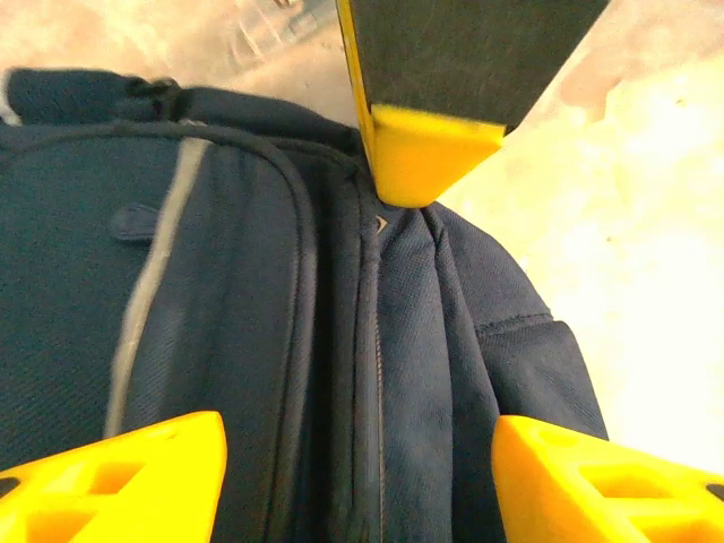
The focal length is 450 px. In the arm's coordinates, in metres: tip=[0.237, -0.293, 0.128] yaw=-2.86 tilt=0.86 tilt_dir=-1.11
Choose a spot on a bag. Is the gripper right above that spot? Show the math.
Bag: pixel (201, 246)
Spot straight below the gripper: (367, 439)
Error right in the picture ≈ -0.052 m
Error up in the picture ≈ 0.057 m
Picture right, in the arm's axes = (cos(yaw), sin(yaw)) = (cos(-2.86), sin(-2.86)) = (-0.961, -0.278)
Picture up, in the arm's axes = (-sin(yaw), cos(yaw)) = (0.278, -0.961)
Move = error right × picture right + error up × picture up = -0.052 × (-0.961, -0.278) + 0.057 × (0.278, -0.961) = (0.066, -0.040) m
Target = tip + move = (0.237, -0.293) + (0.066, -0.040) = (0.303, -0.333) m
Distance to move = √(0.066² + (-0.040)²) = 0.077 m
Lined up (within 0.02 m)? 0.077 ≥ 0.02, so no
